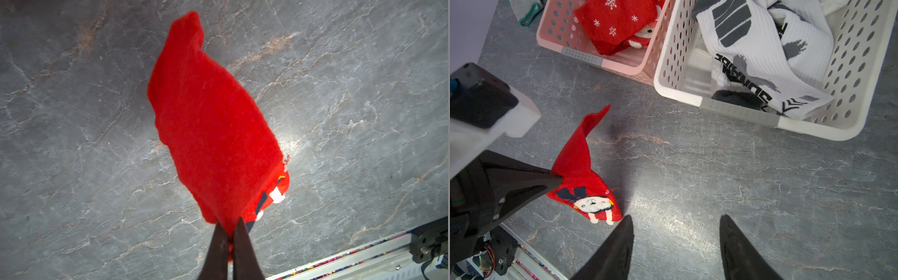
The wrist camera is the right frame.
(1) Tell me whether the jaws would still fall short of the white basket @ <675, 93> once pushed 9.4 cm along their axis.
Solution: yes
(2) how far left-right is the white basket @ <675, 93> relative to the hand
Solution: 0.1 cm left
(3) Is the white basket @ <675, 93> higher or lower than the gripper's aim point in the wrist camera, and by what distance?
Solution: 4.7 cm up
